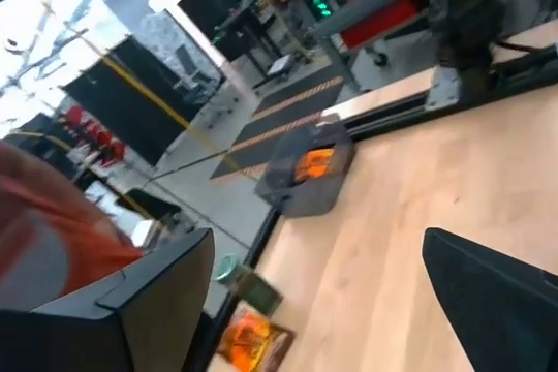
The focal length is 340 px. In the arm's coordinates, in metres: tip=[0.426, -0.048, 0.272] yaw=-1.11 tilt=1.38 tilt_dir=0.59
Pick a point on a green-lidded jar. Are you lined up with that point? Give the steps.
Green-lidded jar: at (247, 285)
Where the gripper would land, going straight down: below the image
Error right in the image: about -0.221 m
Error up in the image: about 0.244 m
Image right, in the arm's axes = (cos(yaw), sin(yaw)) = (cos(-1.11), sin(-1.11)) = (0.445, -0.896)
Image up, in the arm's axes = (-sin(yaw), cos(yaw)) = (0.896, 0.445)
Move = error right * image right + error up * image up = -0.221 * (0.445, -0.896) + 0.244 * (0.896, 0.445) = (0.120, 0.307) m
New position = tip + move = (0.426, -0.048) + (0.120, 0.307) = (0.546, 0.259) m
Length of the move = sqrt(0.120^2 + 0.307^2) = 0.330 m
Lined up (within 0.02 m)? 0.330 >= 0.02, so no
